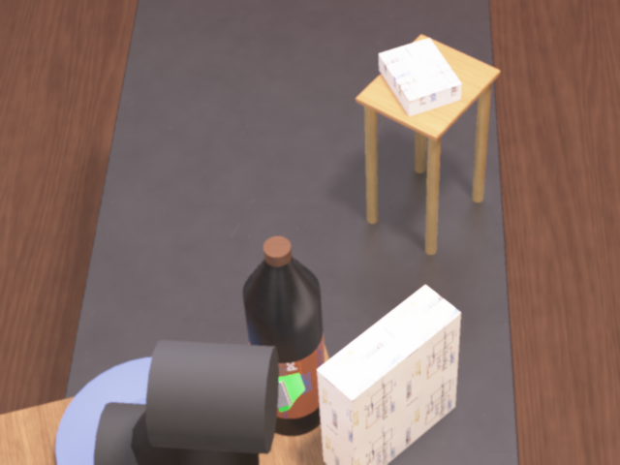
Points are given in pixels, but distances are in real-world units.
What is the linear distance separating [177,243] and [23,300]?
1.246 m

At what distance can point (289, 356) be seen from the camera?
63.13 inches

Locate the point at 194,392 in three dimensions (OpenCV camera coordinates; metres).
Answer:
(-0.087, 0.120, 1.056)

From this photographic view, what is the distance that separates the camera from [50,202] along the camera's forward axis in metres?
3.285

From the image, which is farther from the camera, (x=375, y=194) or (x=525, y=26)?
(x=525, y=26)

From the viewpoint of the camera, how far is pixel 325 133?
6.791 ft

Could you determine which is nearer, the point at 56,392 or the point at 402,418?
the point at 402,418

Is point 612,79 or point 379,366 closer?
point 379,366

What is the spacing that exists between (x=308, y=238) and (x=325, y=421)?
375 millimetres

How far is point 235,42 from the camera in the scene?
7.248 feet

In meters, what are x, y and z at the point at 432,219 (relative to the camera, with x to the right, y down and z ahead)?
(0.162, -0.017, 1.854)

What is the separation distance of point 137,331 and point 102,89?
1.775 meters

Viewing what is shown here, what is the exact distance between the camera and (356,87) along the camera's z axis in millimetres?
2130

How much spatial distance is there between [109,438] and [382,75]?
30.17 inches

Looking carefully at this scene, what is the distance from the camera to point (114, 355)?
5.987ft

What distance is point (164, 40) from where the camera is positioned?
7.283ft

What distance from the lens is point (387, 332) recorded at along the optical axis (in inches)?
62.49
